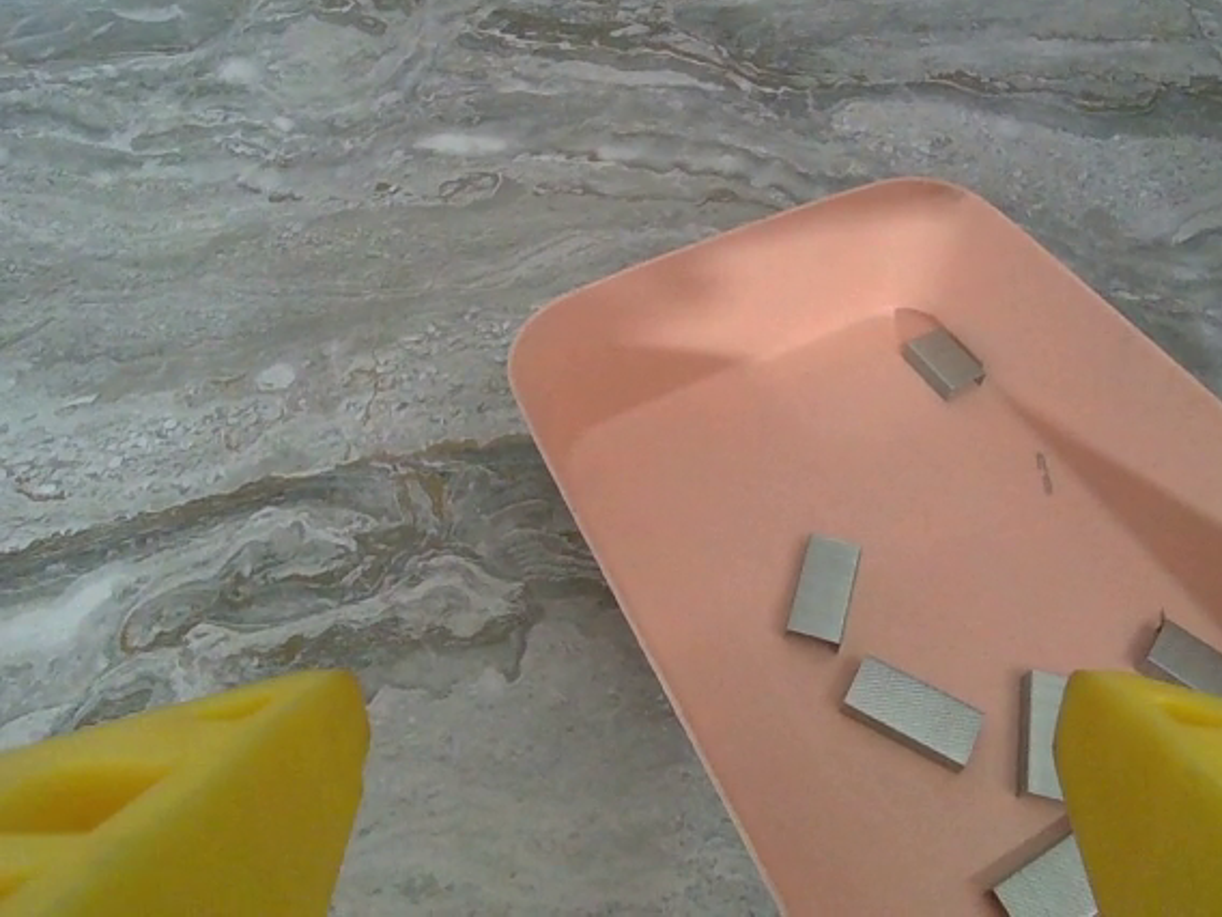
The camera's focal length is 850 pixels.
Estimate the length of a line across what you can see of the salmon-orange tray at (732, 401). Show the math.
True span ≈ 13.3 cm
Opposite edges: (655, 667), (1212, 396)
Span in the image = sqrt((1212 - 655)^2 + (667 - 396)^2) = 619 px
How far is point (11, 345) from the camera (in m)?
0.25
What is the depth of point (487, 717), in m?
0.18
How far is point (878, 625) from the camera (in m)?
0.19
